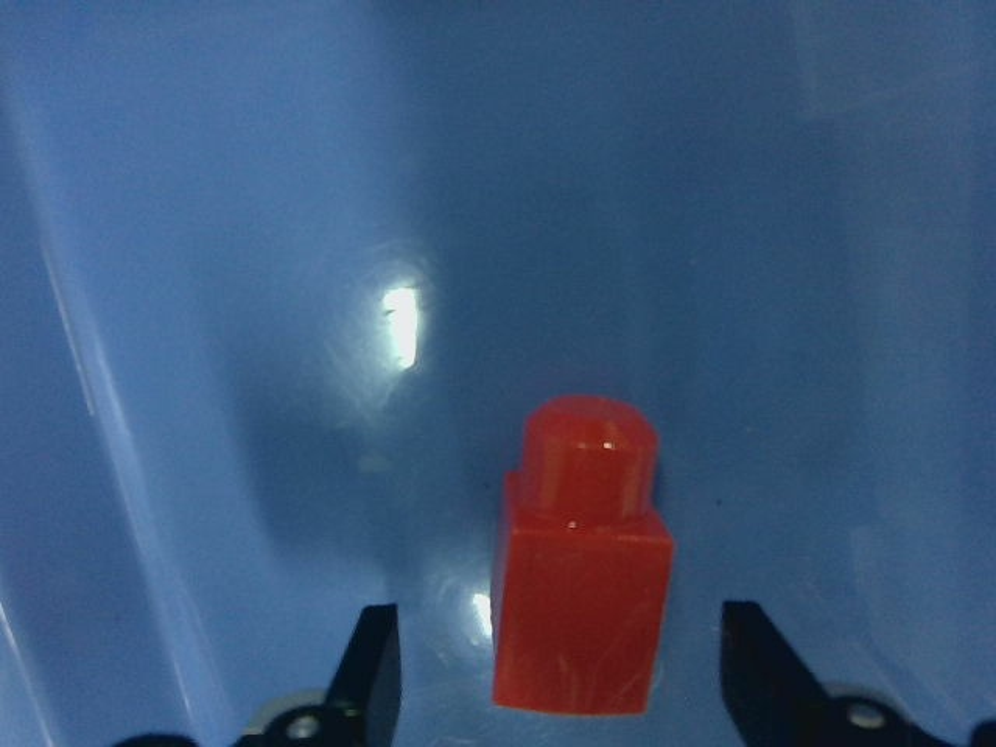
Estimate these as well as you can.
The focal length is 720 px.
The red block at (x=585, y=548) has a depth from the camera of 14 centimeters.
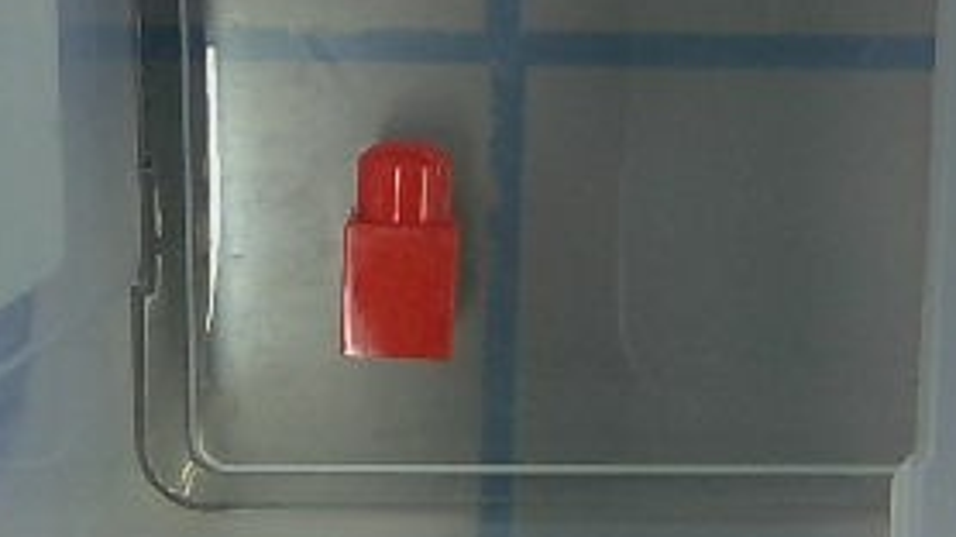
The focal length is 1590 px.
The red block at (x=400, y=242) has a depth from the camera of 43 centimeters.
